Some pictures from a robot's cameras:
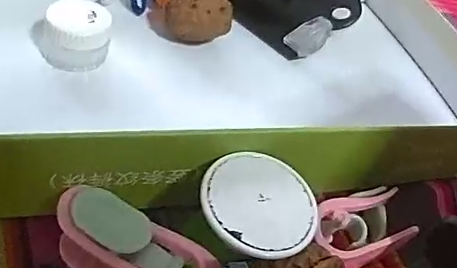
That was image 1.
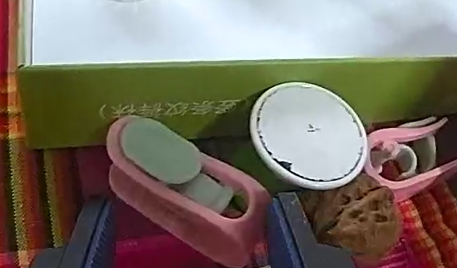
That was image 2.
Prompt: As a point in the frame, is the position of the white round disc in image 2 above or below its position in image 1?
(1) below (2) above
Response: 2

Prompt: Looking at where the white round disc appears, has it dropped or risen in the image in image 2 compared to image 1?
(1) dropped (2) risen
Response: 2

